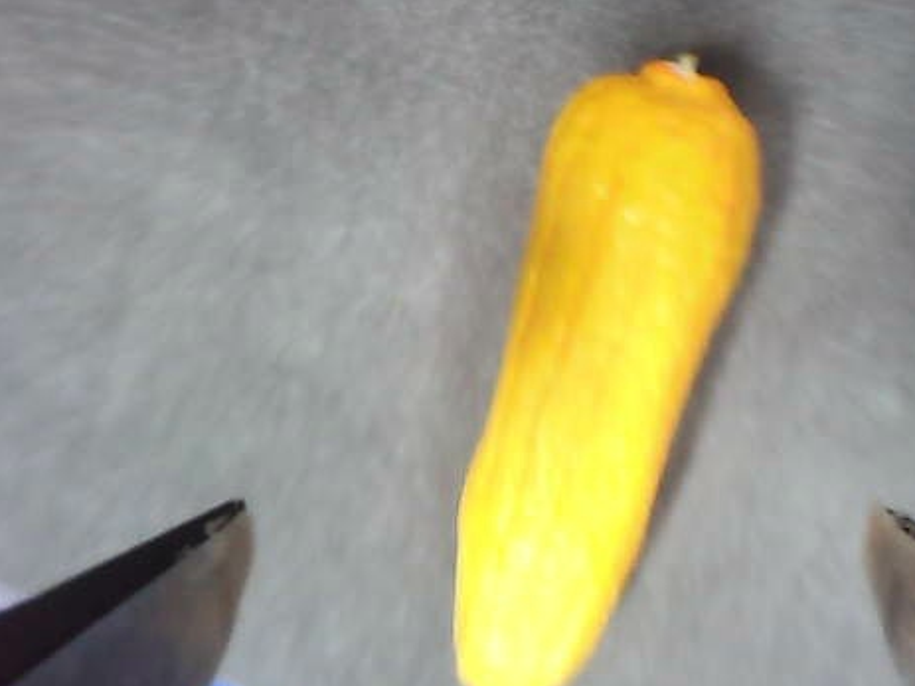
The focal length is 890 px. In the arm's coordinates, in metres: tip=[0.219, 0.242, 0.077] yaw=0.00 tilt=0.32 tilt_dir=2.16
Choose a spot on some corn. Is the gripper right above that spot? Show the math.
Corn: pixel (601, 380)
Spot straight below the gripper: (609, 470)
Error right in the image ≈ -0.002 m
Error up in the image ≈ 0.017 m
Image right, in the arm's axes = (cos(yaw), sin(yaw)) = (cos(0.00), sin(0.00)) = (1.000, 0.000)
Image up, in the arm's axes = (-sin(yaw), cos(yaw)) = (0.000, 1.000)
Move = error right × image right + error up × image up = -0.002 × (1.000, 0.000) + 0.017 × (0.000, 1.000) = (-0.002, 0.017) m
Target = tip + move = (0.219, 0.242) + (-0.002, 0.017) = (0.217, 0.259) m
Distance to move = √((-0.002)² + 0.017²) = 0.017 m
Lined up (within 0.02 m)? 0.017 < 0.02, so yes
